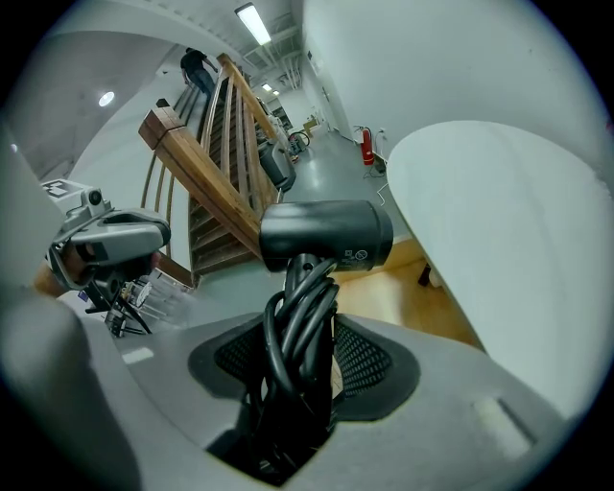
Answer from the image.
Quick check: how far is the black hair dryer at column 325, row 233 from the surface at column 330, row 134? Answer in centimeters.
409.0 cm
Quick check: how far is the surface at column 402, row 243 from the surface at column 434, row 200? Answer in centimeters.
14.5 cm
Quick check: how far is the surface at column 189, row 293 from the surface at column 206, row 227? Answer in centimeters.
99.5 cm
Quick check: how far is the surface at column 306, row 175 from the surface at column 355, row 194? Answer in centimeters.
105.2 cm
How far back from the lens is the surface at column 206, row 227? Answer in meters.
1.596 m
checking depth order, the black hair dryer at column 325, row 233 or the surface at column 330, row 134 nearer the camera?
the black hair dryer at column 325, row 233
